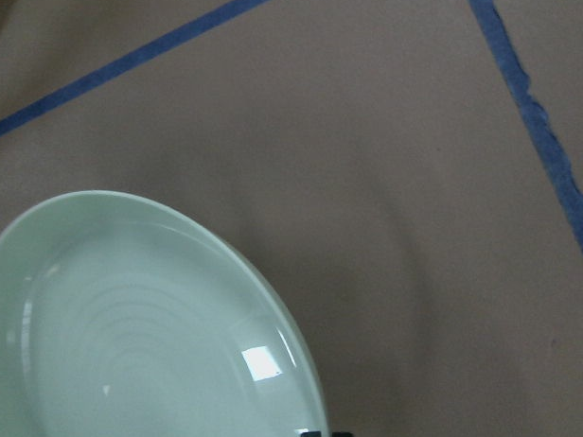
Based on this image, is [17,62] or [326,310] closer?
[326,310]

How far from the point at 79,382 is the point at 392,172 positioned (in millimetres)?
191

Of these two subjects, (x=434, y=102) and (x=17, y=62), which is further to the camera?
(x=17, y=62)

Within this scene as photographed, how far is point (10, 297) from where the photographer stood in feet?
0.750

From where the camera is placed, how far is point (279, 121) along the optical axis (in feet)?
0.762

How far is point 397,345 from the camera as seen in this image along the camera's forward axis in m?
0.209

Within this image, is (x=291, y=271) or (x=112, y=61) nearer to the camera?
(x=291, y=271)

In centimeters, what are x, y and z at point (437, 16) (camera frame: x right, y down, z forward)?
(7.1, -9.8, 21.3)

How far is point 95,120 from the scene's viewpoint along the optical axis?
0.265 meters

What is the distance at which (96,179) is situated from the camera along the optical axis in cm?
26.0

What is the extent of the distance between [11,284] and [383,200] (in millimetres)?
195

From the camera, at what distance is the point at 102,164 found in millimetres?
260

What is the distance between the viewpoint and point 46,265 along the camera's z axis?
228 millimetres

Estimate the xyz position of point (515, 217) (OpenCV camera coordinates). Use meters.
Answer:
(0.102, -0.001, 0.199)

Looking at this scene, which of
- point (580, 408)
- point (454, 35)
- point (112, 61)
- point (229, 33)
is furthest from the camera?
point (112, 61)

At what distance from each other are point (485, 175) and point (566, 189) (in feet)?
0.112

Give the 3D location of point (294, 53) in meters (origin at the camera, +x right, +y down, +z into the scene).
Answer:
(0.002, -0.087, 0.231)

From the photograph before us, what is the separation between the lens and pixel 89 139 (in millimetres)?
264

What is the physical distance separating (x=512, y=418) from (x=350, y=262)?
101mm

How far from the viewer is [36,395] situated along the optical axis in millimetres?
234

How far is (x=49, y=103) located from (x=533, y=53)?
273mm

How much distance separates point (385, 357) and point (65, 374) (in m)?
0.164

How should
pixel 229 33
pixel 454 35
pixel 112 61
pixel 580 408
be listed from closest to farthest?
pixel 580 408
pixel 454 35
pixel 229 33
pixel 112 61
